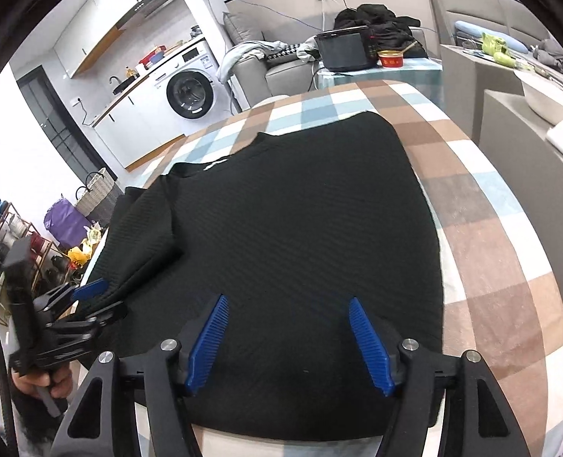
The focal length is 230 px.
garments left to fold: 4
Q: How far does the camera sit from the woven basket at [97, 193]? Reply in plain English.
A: Maybe 128.9 centimetres.
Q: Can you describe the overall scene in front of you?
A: A dark garment is spread out on a checked surface, with your blue-tipped gripper fingers just above it and another gripper at the left. Behind it are grey seating, a black container and assorted items. A white front-loading washing machine and white cabinets stand further back on the left.
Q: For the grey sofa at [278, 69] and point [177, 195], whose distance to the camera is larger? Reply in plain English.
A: The grey sofa at [278, 69], by depth.
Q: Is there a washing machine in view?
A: Yes, in the background.
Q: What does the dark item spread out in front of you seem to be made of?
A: It seems to be made of soft knit fabric.
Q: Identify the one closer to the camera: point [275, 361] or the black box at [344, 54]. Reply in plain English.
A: Pretty sure it's point [275, 361].
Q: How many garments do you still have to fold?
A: 4 garments
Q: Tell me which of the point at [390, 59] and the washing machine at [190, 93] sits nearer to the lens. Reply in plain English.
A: It looks like the point at [390, 59] is nearer.
